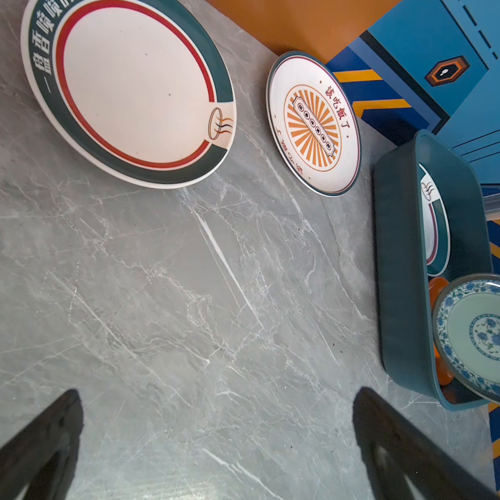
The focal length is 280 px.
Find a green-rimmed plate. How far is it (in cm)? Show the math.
Pixel: (128, 75)
Edges: (34, 94), (233, 94)
Span in pixels = 233 - 34 = 199 px
Physical span ~ 17.8 cm
Distance from the camera = focal length * physical span / span in pixels = 280 * 17.8 / 199 = 25.0 cm
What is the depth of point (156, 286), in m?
0.239
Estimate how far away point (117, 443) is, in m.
0.207
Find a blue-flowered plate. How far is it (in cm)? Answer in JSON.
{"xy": [489, 311], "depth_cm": 37.5}
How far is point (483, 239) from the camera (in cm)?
48.4
